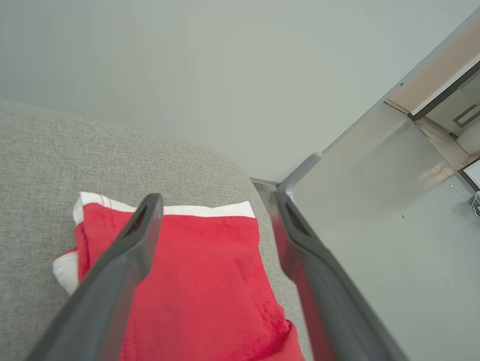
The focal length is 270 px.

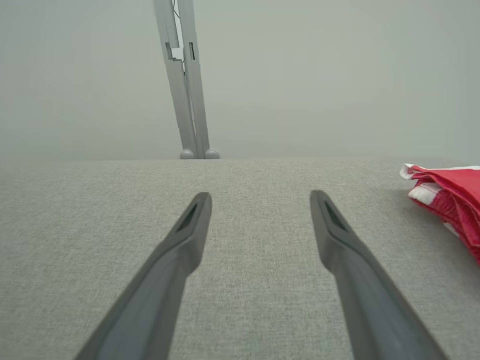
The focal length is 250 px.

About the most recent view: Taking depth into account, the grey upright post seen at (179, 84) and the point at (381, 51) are 48 centimeters apart.
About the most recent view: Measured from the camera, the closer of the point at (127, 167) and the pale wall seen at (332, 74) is the point at (127, 167).
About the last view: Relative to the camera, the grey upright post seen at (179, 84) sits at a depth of 61 centimeters.
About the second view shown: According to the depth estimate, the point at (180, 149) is 70 centimeters from the camera.
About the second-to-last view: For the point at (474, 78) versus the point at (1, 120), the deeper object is the point at (474, 78).
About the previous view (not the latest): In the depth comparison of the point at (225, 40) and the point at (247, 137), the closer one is the point at (225, 40).
